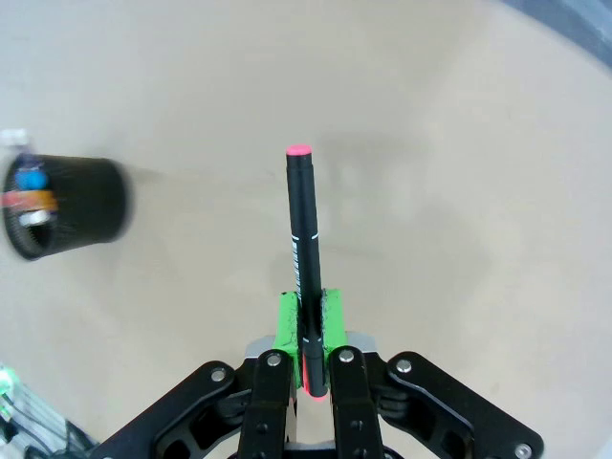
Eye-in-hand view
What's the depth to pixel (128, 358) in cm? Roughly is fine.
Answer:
31 centimeters
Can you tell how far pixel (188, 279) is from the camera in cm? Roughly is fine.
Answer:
29 centimeters
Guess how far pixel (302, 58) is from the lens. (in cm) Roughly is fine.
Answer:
25 centimeters
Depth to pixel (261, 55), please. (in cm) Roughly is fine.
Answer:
25 centimeters
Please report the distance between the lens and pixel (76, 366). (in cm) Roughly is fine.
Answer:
33 centimeters
